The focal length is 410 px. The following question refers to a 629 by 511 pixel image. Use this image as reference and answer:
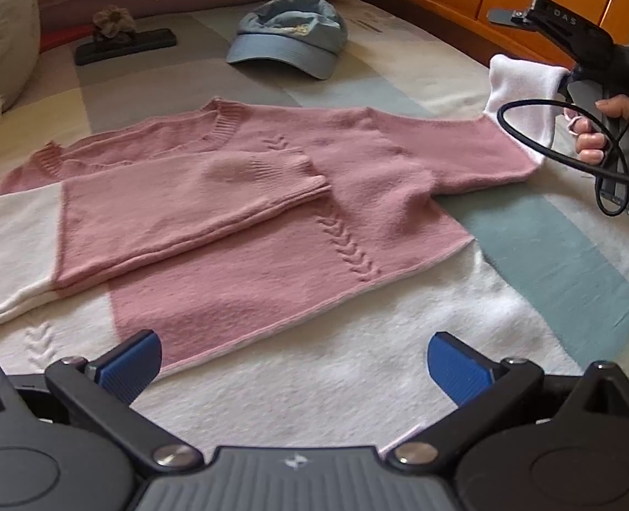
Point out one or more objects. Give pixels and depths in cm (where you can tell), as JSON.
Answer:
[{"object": "blue cap", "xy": [286, 33], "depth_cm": 52.0}, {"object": "black cable", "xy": [547, 153]}]

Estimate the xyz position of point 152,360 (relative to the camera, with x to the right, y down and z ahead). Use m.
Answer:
(-0.054, 0.036, 0.127)

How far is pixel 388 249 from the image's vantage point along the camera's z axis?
0.32 m

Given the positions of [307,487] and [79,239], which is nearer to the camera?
[307,487]

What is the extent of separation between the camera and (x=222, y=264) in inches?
11.04

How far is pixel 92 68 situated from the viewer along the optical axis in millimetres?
472

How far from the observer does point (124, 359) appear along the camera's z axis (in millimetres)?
108

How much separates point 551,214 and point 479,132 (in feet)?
0.49

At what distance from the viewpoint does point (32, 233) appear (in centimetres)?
26.5

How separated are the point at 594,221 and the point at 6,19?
78.0 cm

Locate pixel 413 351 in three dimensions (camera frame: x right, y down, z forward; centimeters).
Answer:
(6.5, 6.3, 26.1)

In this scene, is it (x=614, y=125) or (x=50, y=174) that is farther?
(x=50, y=174)

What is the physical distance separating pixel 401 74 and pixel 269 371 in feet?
1.70

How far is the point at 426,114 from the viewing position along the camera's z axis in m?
0.50

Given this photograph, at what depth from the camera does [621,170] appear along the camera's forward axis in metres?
0.27

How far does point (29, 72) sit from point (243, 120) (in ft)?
1.03

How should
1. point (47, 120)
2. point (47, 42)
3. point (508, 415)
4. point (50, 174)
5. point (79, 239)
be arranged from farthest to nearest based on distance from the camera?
point (47, 42)
point (47, 120)
point (50, 174)
point (79, 239)
point (508, 415)

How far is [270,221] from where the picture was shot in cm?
31.6
